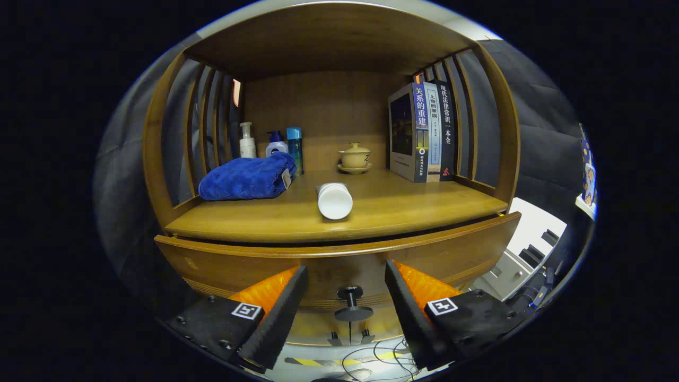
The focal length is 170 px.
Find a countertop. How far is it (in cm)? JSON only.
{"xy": [403, 207], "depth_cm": 22.4}
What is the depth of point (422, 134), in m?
0.300
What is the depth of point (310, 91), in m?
0.416
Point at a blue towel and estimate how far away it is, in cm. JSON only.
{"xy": [246, 178], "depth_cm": 25.7}
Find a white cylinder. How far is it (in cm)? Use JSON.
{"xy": [334, 200], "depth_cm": 18.8}
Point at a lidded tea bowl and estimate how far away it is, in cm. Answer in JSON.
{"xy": [355, 157], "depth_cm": 41.1}
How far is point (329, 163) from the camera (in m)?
0.513
